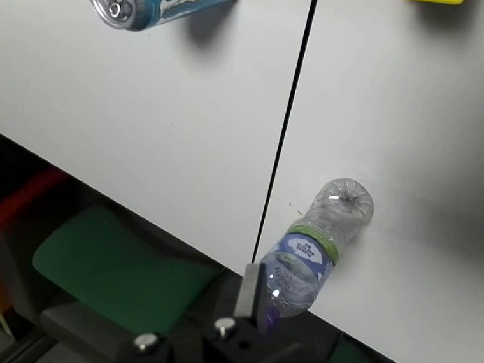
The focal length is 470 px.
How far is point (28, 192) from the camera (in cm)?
121.0
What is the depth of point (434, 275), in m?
0.628
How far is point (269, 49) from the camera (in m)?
0.544
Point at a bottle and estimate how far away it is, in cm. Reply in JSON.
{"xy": [299, 262], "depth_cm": 45.7}
